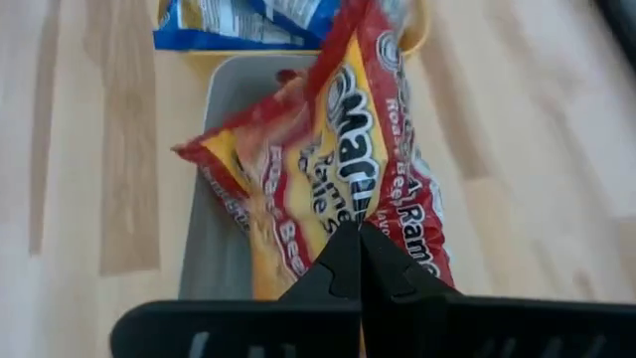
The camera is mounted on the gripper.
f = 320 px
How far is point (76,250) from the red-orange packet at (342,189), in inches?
10.6 in
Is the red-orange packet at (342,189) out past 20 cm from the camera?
No
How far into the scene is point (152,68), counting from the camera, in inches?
13.2 in
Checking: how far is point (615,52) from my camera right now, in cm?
37.4 cm
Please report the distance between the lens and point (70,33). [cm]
34.5 cm
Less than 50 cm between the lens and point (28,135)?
Yes
